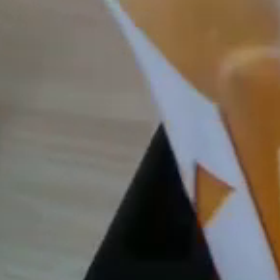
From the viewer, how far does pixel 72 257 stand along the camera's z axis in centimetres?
21.5

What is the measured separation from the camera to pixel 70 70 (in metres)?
0.293

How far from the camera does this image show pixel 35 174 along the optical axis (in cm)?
24.6

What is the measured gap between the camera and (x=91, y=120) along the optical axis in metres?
0.265

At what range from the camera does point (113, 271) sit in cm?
8.3

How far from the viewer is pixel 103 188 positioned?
0.237 m

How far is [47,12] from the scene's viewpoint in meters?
0.332

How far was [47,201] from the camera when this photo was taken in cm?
23.5
